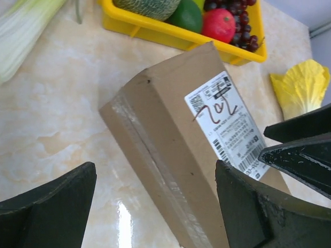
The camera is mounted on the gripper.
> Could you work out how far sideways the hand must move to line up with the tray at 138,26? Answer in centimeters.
2.6 cm to the left.
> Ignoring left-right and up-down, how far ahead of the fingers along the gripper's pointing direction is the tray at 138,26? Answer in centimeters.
27.8 cm.
